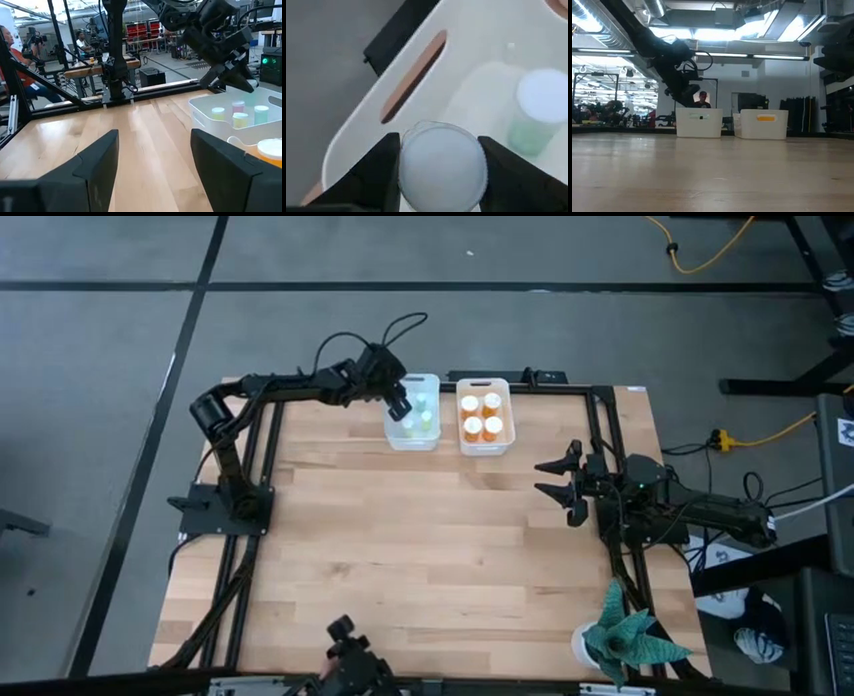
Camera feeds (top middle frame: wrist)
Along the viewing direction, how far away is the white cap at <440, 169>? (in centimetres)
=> 8.7 centimetres
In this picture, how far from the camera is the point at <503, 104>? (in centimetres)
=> 20.8 centimetres
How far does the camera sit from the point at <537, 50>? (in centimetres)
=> 19.5 centimetres
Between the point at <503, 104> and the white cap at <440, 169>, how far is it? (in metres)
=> 0.131 metres
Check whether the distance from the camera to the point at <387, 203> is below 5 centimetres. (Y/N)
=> N
